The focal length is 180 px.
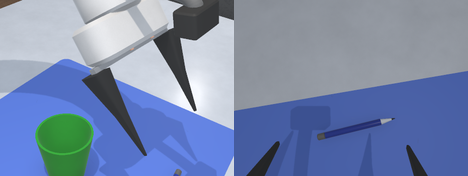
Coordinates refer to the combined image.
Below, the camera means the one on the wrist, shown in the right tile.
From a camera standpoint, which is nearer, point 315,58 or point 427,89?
point 427,89

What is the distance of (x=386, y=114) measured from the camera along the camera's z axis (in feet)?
0.87

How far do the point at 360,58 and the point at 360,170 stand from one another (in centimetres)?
16.6

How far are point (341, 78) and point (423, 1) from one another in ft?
0.63

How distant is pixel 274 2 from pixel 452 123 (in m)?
0.36

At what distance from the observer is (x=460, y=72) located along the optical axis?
0.882ft

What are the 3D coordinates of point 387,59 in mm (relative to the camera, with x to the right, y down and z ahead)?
(59, -45, 284)

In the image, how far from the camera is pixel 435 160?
0.805 feet

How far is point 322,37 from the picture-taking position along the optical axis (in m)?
0.30

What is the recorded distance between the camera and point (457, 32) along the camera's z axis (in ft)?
0.93

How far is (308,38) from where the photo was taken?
30.6 cm

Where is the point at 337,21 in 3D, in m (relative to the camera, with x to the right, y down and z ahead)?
(-0.023, -0.113, 0.308)

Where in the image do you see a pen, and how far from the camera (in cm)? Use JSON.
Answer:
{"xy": [352, 128], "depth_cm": 25.6}

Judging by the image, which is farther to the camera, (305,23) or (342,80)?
(305,23)

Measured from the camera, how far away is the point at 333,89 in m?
0.28

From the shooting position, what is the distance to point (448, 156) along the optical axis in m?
0.24

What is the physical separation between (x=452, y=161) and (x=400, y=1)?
0.26 m
